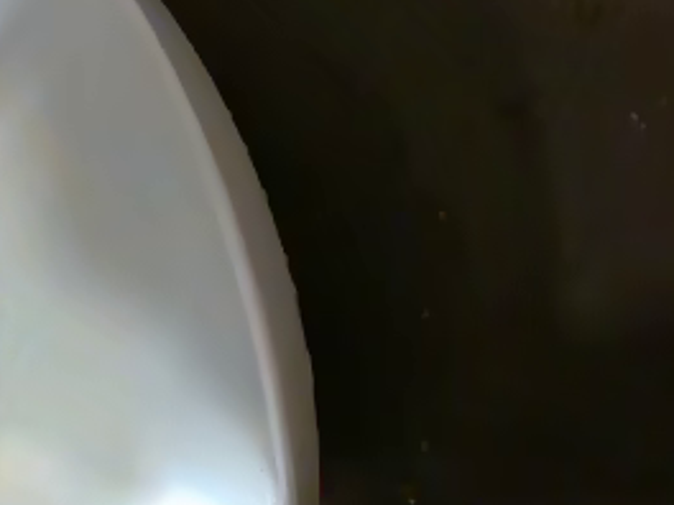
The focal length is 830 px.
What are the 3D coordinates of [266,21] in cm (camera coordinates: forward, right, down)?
(10.7, -0.9, -3.0)

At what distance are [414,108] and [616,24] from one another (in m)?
0.024

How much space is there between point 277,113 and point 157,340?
3.9 cm

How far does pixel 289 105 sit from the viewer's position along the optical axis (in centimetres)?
10.7

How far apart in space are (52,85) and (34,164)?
0.043 ft

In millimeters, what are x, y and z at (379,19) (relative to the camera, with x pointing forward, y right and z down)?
(100, 5, -28)

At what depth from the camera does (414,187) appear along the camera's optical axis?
10.1 centimetres

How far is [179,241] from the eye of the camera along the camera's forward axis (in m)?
0.116

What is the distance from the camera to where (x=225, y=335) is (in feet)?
0.376

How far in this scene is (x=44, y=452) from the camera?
0.442 feet

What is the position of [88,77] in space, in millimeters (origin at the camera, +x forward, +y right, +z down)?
(119, -36, -26)

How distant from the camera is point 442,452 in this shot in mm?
104

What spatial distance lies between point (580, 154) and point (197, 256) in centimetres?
5.3

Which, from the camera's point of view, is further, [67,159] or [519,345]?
[67,159]

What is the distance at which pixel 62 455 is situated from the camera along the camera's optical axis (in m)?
0.133

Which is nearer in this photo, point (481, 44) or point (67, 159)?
point (481, 44)

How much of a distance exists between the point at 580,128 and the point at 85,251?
0.074 metres

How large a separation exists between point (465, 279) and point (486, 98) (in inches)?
0.84

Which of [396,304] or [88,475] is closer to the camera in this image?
[396,304]

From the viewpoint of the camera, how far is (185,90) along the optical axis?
4.19 inches

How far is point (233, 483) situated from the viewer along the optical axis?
0.117 meters
